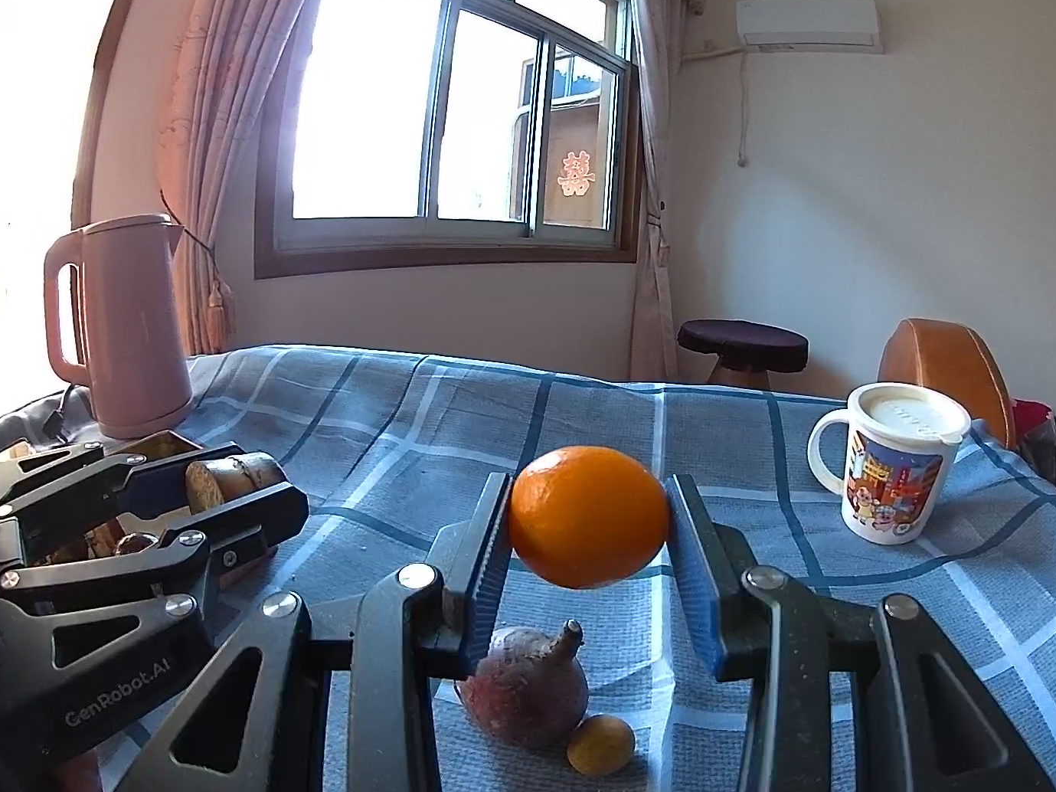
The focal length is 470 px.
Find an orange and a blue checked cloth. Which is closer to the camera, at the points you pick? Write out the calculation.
Orange: pixel (587, 512), depth ~ 9.9 cm
Blue checked cloth: pixel (391, 443), depth ~ 36.5 cm
Depths: 9.9 < 36.5
Closer to the camera: orange
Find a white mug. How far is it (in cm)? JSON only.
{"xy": [907, 433], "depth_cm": 25.0}
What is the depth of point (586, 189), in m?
2.205
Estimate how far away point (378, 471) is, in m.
0.326
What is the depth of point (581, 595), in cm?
23.4
